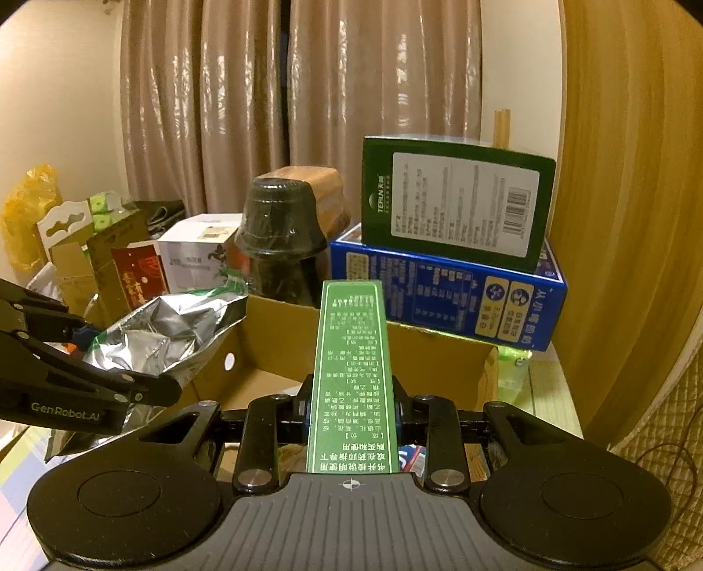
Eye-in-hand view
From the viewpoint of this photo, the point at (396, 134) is 46.4 in away.
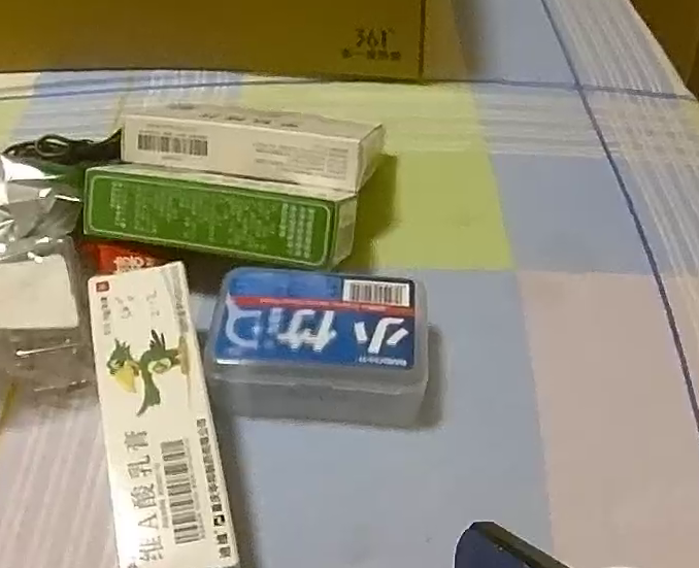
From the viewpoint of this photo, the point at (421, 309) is 12.0 in away.
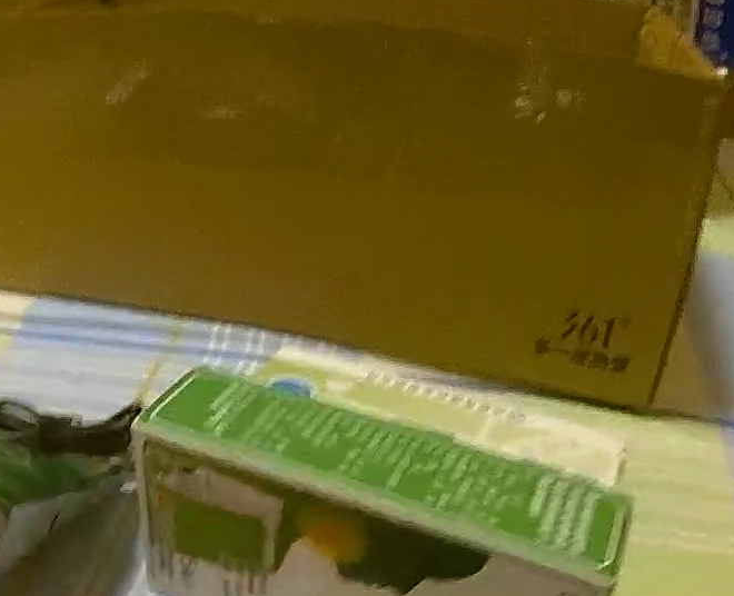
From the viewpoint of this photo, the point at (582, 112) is 10.4 in away.
